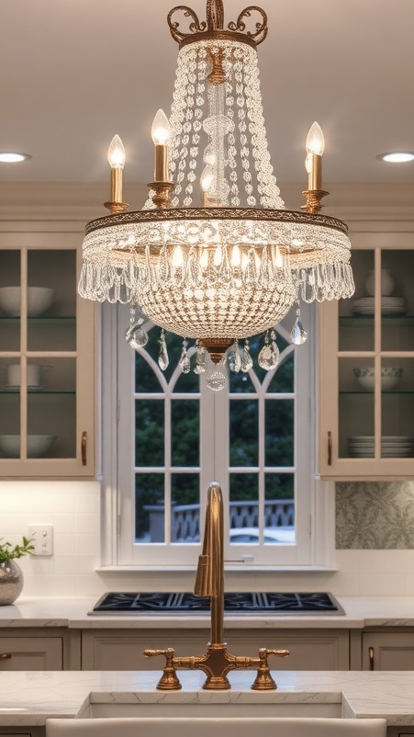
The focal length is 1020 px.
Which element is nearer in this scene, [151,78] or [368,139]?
[151,78]

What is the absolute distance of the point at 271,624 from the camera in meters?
3.74

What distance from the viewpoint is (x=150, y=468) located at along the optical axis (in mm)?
4510

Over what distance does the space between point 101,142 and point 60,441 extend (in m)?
1.23

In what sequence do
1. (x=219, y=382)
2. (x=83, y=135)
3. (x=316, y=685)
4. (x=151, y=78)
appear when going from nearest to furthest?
(x=219, y=382) < (x=316, y=685) < (x=151, y=78) < (x=83, y=135)

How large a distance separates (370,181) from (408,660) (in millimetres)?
1819

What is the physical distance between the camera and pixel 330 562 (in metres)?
4.36

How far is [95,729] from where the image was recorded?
2.03 meters

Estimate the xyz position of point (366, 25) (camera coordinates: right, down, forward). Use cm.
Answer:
(38, -81, 240)

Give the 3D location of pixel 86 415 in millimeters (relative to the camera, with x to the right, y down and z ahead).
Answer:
(-475, 187, 4042)

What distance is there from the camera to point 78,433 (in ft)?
13.3

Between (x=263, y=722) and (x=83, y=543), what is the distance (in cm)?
239

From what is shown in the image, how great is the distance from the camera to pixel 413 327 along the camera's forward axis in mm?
4085

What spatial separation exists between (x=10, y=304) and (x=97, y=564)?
1.17 meters

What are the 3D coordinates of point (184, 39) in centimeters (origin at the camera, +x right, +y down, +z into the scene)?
(-4, -61, 190)

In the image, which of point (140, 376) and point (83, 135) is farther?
point (140, 376)

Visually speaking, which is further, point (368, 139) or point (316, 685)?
point (368, 139)

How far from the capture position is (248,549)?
448 centimetres

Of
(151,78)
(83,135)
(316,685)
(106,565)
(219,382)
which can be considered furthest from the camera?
(106,565)

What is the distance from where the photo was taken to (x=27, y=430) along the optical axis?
405 cm

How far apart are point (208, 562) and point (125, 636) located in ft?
5.48

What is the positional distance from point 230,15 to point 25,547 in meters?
2.46

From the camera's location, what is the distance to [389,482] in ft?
14.3
